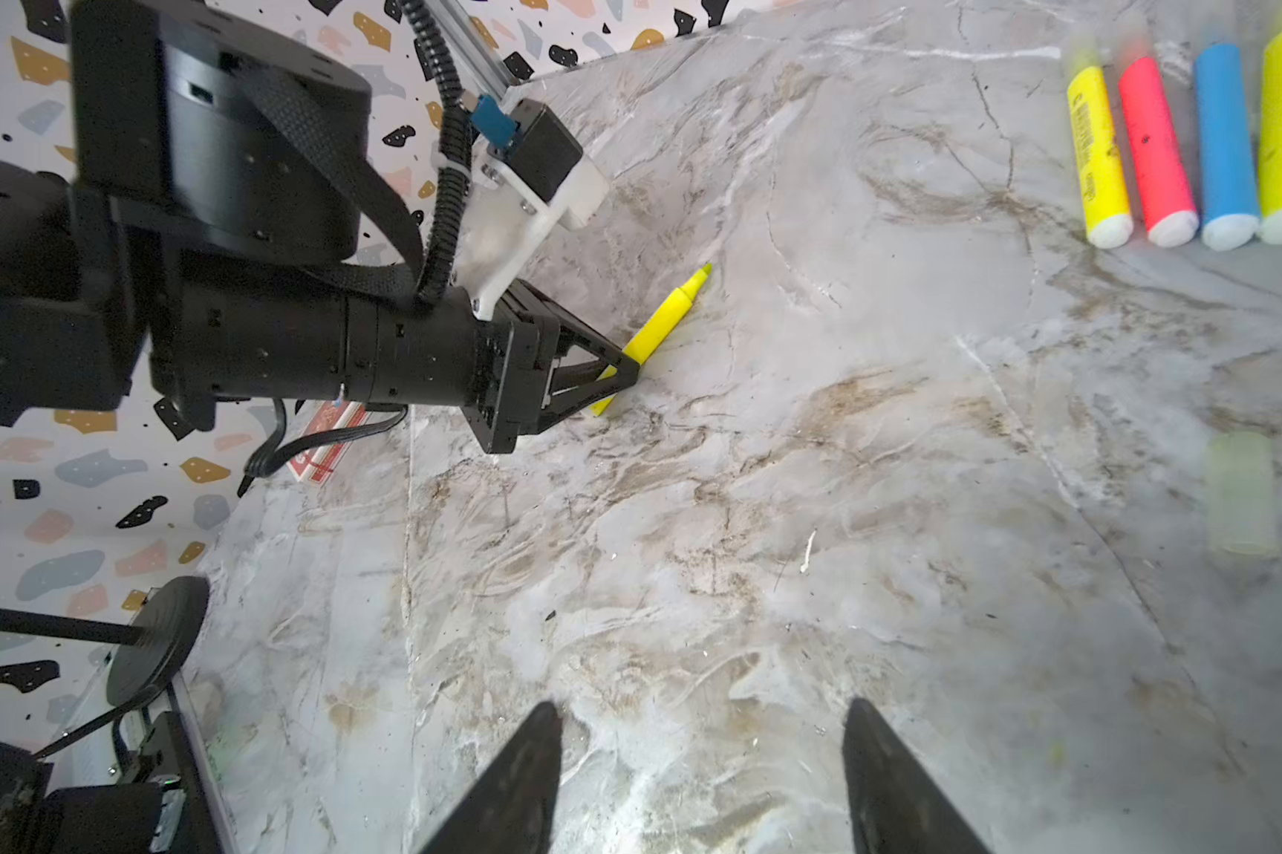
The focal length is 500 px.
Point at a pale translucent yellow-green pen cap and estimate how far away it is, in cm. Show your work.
Location: (1241, 494)
Edges: (1236, 429), (1243, 567)
Apparent size = sqrt((1243 - 1236)**2 + (567 - 429)**2) = 138 px
Real size ~ 4.5 cm
Depth = focal length * real size / apparent size = 500 * 4.5 / 138 = 16.3 cm
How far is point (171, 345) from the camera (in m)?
0.18
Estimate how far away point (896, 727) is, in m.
0.19
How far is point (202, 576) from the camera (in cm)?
51.4
